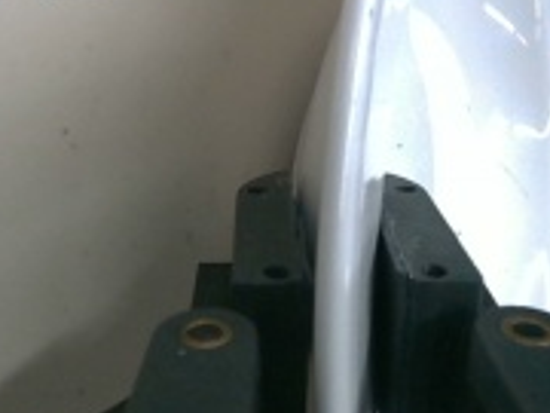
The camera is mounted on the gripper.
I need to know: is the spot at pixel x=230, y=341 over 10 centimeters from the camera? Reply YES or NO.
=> NO
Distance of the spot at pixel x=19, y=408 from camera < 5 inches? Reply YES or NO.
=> YES
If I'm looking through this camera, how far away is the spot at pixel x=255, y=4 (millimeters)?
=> 127 millimeters
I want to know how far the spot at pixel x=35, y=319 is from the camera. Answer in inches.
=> 3.4 inches
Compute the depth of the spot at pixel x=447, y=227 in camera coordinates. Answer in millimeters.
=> 86 millimeters
